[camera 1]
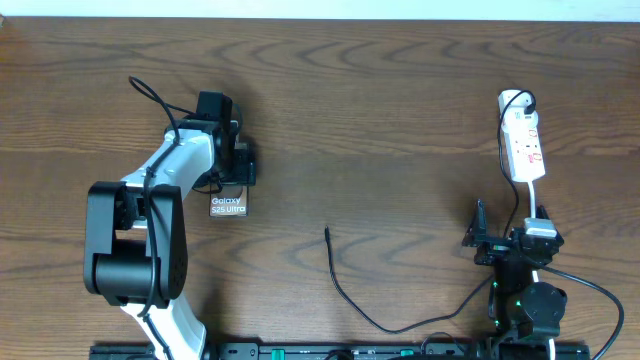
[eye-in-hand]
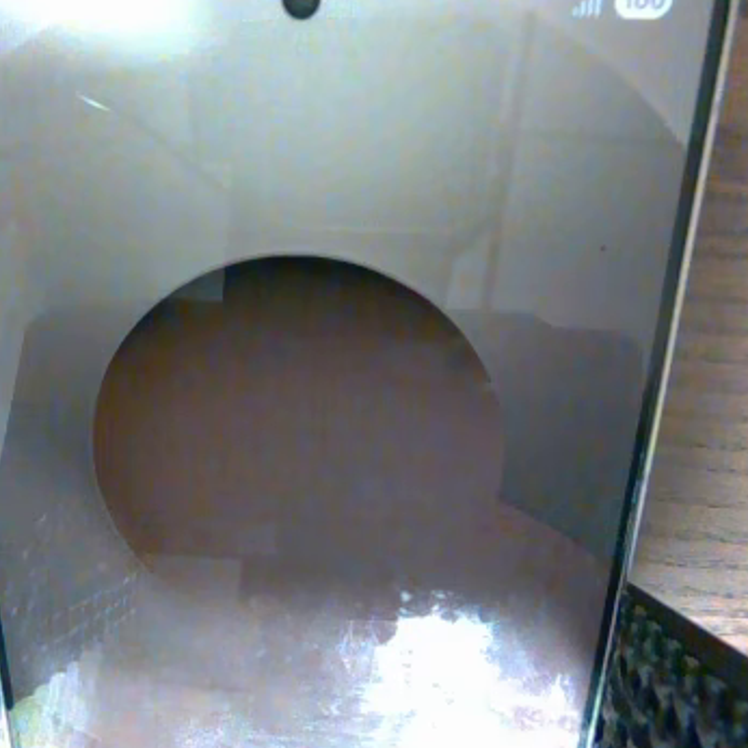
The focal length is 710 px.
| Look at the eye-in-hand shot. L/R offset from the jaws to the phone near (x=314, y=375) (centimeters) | 0.3 to the right |
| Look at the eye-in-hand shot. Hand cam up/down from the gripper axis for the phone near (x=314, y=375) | up |
